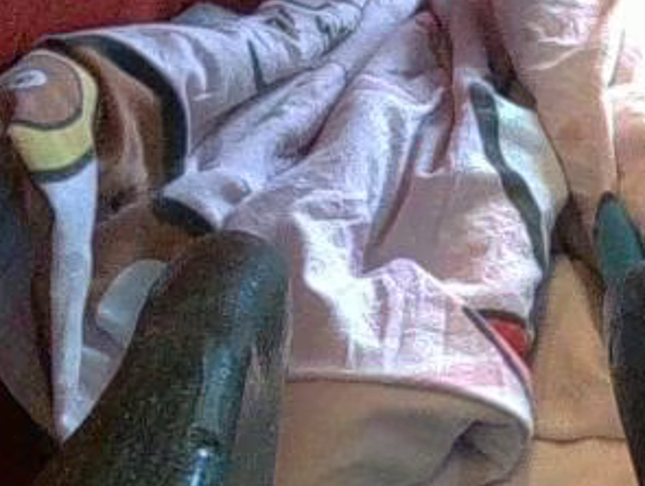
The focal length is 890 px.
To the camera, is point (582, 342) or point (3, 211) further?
point (582, 342)

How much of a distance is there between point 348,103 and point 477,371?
0.470ft

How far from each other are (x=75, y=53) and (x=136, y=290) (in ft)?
0.285

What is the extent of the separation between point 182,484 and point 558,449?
0.942ft

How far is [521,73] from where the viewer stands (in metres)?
0.408

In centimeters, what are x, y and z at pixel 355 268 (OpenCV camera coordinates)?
(1.2, 0.9, 32.3)

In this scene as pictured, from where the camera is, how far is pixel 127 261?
1.063 ft

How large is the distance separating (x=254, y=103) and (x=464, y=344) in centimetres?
14.7

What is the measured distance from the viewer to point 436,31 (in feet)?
1.552

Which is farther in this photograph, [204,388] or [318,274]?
[318,274]

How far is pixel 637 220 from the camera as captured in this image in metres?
0.343

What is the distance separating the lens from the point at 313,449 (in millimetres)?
287

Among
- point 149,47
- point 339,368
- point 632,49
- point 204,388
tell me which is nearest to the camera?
point 204,388

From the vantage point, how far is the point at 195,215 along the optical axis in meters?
0.334

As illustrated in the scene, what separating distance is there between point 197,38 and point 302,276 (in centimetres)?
11.8

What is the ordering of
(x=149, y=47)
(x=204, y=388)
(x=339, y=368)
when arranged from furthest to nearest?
1. (x=149, y=47)
2. (x=339, y=368)
3. (x=204, y=388)

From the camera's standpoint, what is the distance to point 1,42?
0.290 meters

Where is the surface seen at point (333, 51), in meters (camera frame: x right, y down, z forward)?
(0.005, -0.092, 0.425)

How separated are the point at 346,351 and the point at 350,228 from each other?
0.062 metres

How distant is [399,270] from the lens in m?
0.325

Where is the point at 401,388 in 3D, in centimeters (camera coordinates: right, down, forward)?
(2.5, 4.7, 28.4)

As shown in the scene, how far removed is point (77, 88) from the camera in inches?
11.78

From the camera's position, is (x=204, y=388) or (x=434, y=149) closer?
(x=204, y=388)
